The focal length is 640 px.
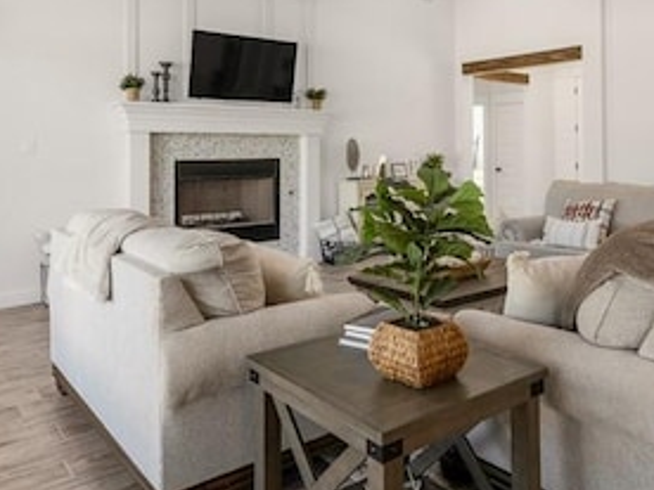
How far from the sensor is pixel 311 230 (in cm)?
689

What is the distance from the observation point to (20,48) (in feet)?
17.2

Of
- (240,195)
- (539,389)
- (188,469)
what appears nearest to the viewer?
(539,389)

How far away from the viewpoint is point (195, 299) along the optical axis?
2.36 meters

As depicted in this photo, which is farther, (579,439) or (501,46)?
(501,46)

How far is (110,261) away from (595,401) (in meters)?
1.83

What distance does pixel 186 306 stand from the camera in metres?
2.28

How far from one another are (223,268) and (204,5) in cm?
446

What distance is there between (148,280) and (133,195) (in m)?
3.64

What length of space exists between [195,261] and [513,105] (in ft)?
25.8

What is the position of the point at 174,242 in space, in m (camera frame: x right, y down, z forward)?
(-0.51, -0.03, 2.34)

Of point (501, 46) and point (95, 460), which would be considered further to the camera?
point (501, 46)

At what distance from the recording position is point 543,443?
2.09 m

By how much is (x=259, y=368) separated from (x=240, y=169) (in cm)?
467

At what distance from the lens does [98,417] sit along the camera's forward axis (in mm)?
2913

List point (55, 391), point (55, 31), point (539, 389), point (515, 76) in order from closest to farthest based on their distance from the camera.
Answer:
1. point (539, 389)
2. point (55, 391)
3. point (55, 31)
4. point (515, 76)

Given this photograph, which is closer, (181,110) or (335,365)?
(335,365)

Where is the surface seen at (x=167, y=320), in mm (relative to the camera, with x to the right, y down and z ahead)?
(-500, 220, 2240)

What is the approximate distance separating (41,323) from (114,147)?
1.60 meters

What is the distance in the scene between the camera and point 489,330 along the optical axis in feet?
7.17

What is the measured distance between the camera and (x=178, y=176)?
20.0 feet

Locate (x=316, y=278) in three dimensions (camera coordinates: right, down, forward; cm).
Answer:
(-3, 11, 270)

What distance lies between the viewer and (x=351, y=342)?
6.81 ft
